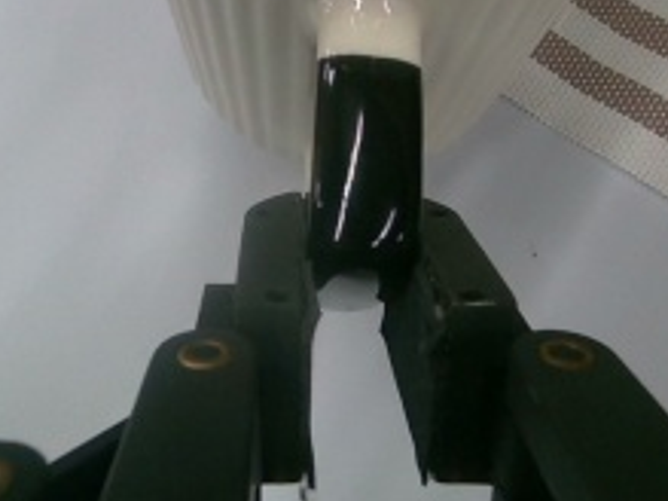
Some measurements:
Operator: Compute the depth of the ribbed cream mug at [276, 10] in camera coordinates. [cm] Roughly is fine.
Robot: approximately 8 cm
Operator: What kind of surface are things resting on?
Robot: A plain, pale whitish-grey surface
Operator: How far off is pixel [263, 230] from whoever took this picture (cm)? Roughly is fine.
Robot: approximately 10 cm
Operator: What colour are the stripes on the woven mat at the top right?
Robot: The stripes are brown.
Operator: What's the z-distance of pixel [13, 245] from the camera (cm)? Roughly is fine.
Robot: approximately 20 cm
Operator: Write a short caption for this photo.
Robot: A robotic gripper closes around the glossy handle of a ribbed object beside a woven mat.
